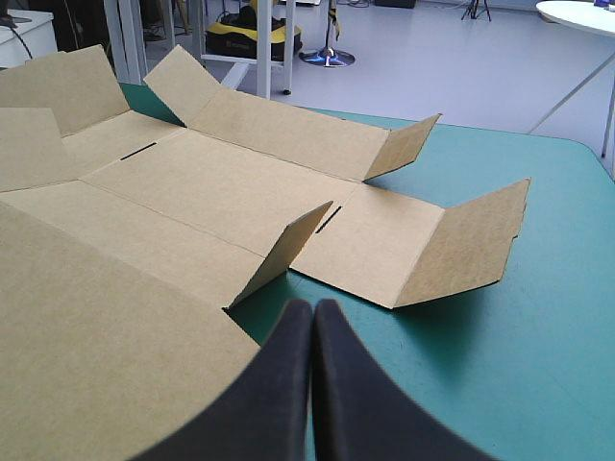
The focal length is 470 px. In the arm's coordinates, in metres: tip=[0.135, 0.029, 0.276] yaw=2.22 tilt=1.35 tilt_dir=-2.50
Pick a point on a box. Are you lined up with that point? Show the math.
Box: at (222, 192)
Spot straight below the gripper: below the image
Gap right in the image ≈ -0.087 m
Gap up in the image ≈ 0.373 m
Image right, in the arm's axes = (cos(yaw), sin(yaw)) = (cos(2.22), sin(2.22)) = (-0.605, 0.797)
Image up, in the arm's axes = (-sin(yaw), cos(yaw)) = (-0.797, -0.605)
Move = gap right · image right + gap up · image up = -0.087 · (-0.605, 0.797) + 0.373 · (-0.797, -0.605) = (-0.245, -0.295) m
New position = tip + move = (0.135, 0.029) + (-0.245, -0.295) = (-0.110, -0.266) m
Distance to move = √((-0.245)² + (-0.295)²) = 0.383 m
Lined up (within 0.02 m)? 0.383 ≥ 0.02, so no
